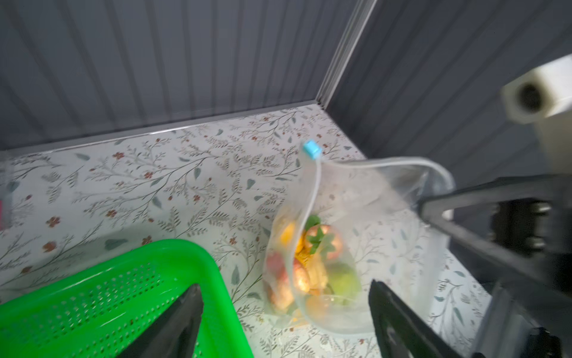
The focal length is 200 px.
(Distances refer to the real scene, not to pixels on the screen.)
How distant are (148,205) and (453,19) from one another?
28.94 inches

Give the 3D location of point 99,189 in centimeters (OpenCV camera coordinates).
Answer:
(-34.4, 1.9, 36.8)

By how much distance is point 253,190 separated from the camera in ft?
1.509

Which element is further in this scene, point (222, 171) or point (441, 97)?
point (441, 97)

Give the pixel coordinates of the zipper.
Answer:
(312, 149)

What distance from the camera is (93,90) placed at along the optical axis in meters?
0.389

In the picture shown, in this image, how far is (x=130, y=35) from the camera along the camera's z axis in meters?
0.359

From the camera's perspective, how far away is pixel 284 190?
48.4 centimetres

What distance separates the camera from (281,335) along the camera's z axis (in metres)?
0.324

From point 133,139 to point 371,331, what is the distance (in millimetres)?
536

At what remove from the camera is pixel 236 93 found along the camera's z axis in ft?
1.879

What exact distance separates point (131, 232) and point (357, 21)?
75.6 centimetres

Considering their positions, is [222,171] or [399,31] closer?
[222,171]

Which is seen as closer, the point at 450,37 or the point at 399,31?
the point at 450,37

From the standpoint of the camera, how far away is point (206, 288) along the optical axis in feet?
0.882

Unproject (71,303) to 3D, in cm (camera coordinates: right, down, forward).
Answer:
(-24.1, 13.1, 22.5)

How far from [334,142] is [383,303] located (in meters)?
0.593

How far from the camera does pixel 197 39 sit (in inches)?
16.51
